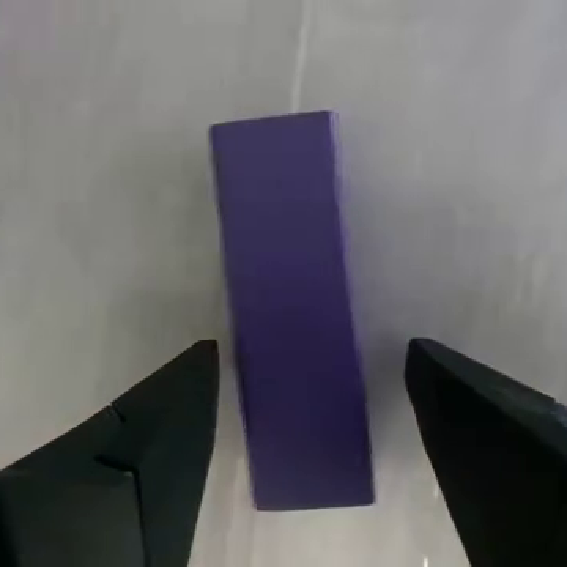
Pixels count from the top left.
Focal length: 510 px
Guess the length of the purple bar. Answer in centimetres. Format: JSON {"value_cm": 7.2}
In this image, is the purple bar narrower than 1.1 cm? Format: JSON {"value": false}
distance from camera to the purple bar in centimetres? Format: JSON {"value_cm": 9.3}
